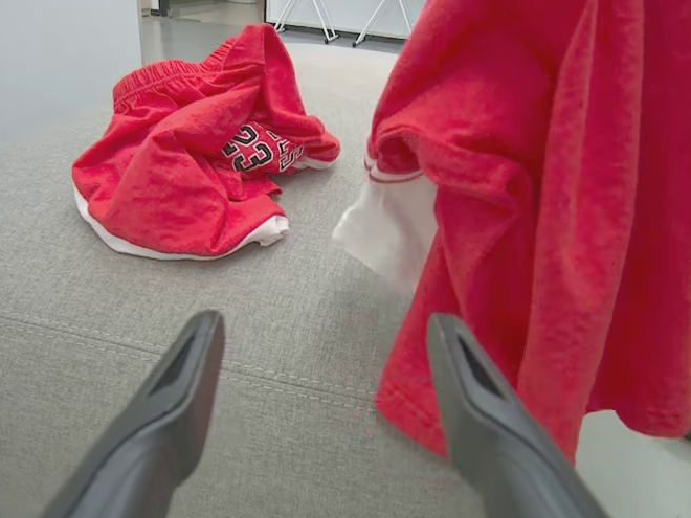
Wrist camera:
the cloth at 210,131 physical width - 17.4 cm
range to the cloth at 210,131 - 32.9 cm
